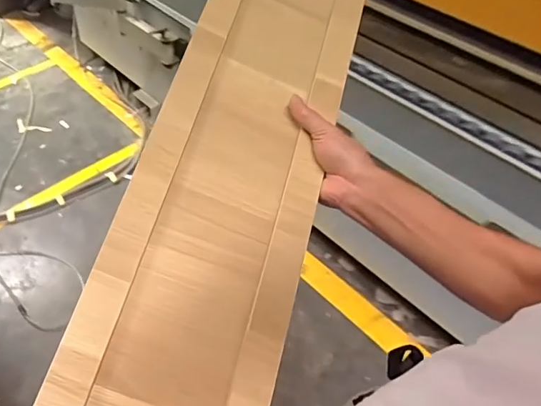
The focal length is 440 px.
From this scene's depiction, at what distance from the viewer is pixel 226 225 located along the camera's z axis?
17.77 inches

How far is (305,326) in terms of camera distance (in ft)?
4.816

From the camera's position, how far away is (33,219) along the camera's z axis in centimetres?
157.2

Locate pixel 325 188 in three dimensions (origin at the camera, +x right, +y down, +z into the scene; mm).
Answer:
(53, -15, 503)

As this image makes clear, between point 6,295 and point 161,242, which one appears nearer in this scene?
point 161,242

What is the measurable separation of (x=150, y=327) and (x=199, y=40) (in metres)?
0.321

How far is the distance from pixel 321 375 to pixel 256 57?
3.660 feet

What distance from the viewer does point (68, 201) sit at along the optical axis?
1639 millimetres

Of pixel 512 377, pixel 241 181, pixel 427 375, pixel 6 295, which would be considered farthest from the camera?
pixel 6 295

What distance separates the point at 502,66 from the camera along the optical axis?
0.978 meters

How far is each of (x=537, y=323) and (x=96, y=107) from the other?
2.120 m

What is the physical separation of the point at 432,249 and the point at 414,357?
0.548 feet

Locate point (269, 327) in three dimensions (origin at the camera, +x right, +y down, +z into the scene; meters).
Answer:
(-0.006, 0.119, 0.427)

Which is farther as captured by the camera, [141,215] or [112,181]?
[112,181]

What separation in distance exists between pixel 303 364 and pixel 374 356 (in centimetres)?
23.9

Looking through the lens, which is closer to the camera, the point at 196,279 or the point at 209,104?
the point at 196,279

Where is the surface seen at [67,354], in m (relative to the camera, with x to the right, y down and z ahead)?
(-0.173, 0.129, 0.345)

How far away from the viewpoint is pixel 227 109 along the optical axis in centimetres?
50.3

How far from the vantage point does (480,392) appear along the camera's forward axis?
0.303 metres

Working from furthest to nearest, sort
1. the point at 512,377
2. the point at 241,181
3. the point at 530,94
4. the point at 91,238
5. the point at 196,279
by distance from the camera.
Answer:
the point at 91,238, the point at 530,94, the point at 241,181, the point at 196,279, the point at 512,377

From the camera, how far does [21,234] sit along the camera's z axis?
1.537 meters

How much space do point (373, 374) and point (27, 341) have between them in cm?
109.7

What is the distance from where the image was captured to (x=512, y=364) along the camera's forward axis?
30.0cm
